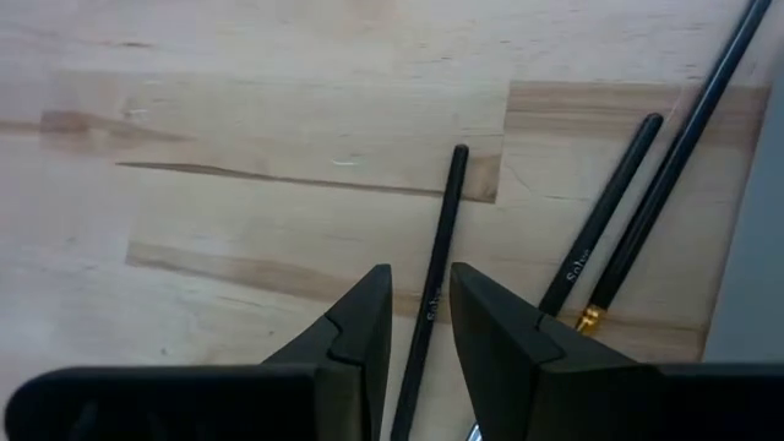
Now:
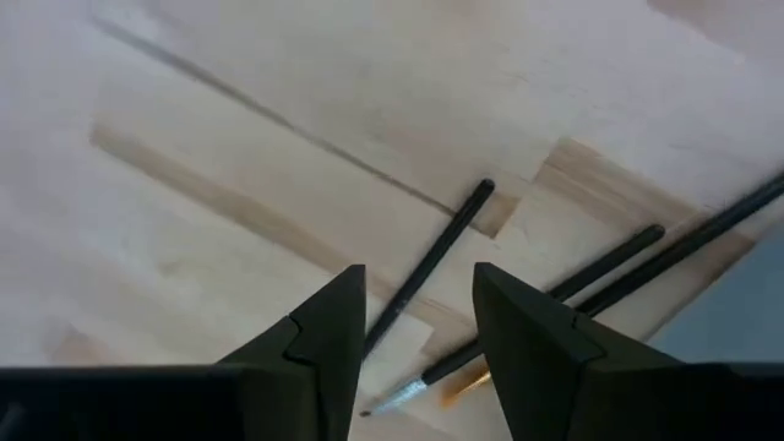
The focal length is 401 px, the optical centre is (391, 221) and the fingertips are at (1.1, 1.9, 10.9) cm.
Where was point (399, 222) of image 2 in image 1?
[397, 224]
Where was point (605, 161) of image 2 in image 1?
[562, 84]
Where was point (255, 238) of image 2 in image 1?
[275, 297]
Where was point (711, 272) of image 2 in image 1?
[746, 139]
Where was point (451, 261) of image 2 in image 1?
[463, 245]
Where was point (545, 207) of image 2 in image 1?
[530, 150]
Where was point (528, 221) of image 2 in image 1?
[520, 171]
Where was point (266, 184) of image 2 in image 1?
[272, 239]
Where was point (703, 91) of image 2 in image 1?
out of view
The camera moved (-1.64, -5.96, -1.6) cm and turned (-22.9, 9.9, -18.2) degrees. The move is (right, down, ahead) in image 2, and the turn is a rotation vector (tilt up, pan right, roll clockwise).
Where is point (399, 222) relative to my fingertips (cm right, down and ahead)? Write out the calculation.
In image 1: (397, 224)
Lens distortion: small
With the camera's turn undone = (397, 224) rotated by (22.9, -9.9, 18.2) degrees = (351, 47)
Disparity in y = 47 - 222 = -175 px
Pixels from centre = 47 - 221 = -174 px
Depth = (focal length * move down - pixels from centre * move ahead) / disparity = (401 * (-5.96) - (-174) * (-1.6)) / (-175) = (-2389.96 - 278.4) / (-175) = -2668.36 / (-175) = 15.2 cm
Right of the camera = (x - centre x) * depth / focal length = (399 - 391) * 15.2 / 401 = 0.3 cm
Down from the camera = (y - centre y) * depth / focal length = (222 - 221) * 15.2 / 401 = 0.0 cm
From the fingertips = (right, down, depth) - fingertips = (0.3, 0.0, 15.2) - (1.1, 1.9, 10.9) = (-0.8, -1.9, 4.3) cm
Would the fingertips close on that exact spot? no
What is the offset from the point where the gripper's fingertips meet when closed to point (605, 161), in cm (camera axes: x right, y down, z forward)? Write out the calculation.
In image 1: (562, 84)
Lens distortion: small
With the camera's turn undone = (562, 84) rotated by (22.9, -9.9, 18.2) degrees = (578, -47)
Disparity in y = -47 - 161 = -208 px
Pixels from centre = -47 - 221 = -268 px
Depth = (focal length * move down - pixels from centre * move ahead) / disparity = (401 * (-5.96) - (-268) * (-1.6)) / (-208) = (-2389.96 - 428.8) / (-208) = -2818.76 / (-208) = 13.6 cm
Right of the camera = (x - centre x) * depth / focal length = (605 - 391) * 13.6 / 401 = 7.3 cm
Down from the camera = (y - centre y) * depth / focal length = (161 - 221) * 13.6 / 401 = -2.0 cm
From the fingertips = (right, down, depth) - fingertips = (7.3, -2.0, 13.6) - (1.1, 1.9, 10.9) = (6.2, -3.9, 2.7) cm
Would the fingertips close on that exact spot? no
